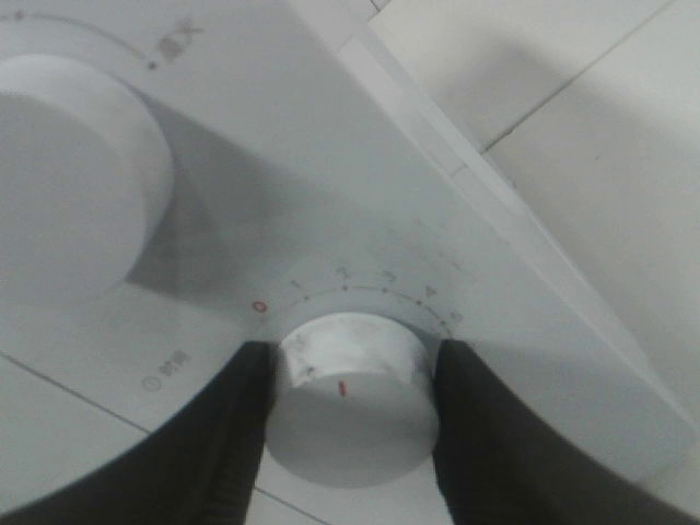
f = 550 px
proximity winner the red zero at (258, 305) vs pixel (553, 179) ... red zero at (258, 305)
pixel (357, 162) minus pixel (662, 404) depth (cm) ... -4
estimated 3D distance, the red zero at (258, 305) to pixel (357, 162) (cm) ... 4
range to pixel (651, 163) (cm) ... 24
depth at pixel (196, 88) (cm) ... 9
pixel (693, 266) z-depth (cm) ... 20
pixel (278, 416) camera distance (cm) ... 11
